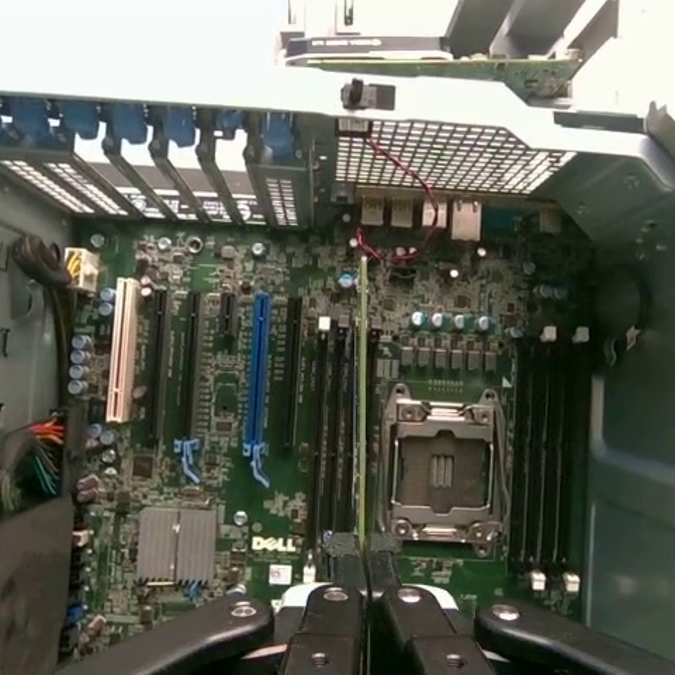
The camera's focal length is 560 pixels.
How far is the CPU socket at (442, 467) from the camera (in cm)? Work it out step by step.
Real size ≈ 8.4 cm
Edges: (438, 542), (447, 403)
Apparent size = √((447 − 438)² + (542 − 403)²) = 139 px
Depth = focal length × real size / apparent size = 560 × 8.4 / 139 = 33.8 cm
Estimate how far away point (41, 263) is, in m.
0.282
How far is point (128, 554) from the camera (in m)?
0.334
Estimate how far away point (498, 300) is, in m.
0.348
